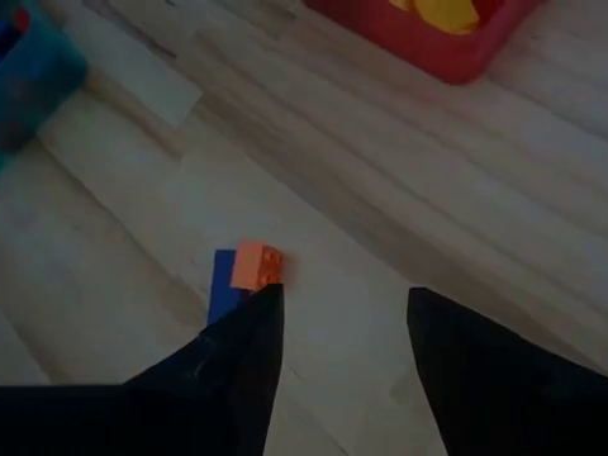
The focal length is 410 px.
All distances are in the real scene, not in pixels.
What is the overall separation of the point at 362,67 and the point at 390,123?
53 millimetres

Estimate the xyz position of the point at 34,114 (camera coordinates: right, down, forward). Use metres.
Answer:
(-0.262, -0.110, 0.403)

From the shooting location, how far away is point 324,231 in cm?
29.7

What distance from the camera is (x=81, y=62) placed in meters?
0.406

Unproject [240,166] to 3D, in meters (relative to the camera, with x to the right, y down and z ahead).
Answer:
(-0.051, -0.049, 0.331)

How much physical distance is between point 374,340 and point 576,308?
0.121m

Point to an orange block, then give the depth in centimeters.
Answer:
(241, 274), 27.5 centimeters

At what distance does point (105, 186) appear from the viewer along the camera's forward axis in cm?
37.2

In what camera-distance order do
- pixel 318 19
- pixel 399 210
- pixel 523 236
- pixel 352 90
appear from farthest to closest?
pixel 318 19
pixel 352 90
pixel 399 210
pixel 523 236

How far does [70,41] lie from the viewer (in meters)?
0.429

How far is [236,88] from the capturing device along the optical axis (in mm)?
349

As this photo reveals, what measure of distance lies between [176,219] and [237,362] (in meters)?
0.292

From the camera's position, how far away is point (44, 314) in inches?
14.32

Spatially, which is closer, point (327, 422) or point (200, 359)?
point (200, 359)

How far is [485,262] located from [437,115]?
107mm

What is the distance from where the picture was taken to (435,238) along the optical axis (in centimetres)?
27.1

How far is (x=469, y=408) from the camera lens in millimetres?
74

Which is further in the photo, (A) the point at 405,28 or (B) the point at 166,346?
(B) the point at 166,346
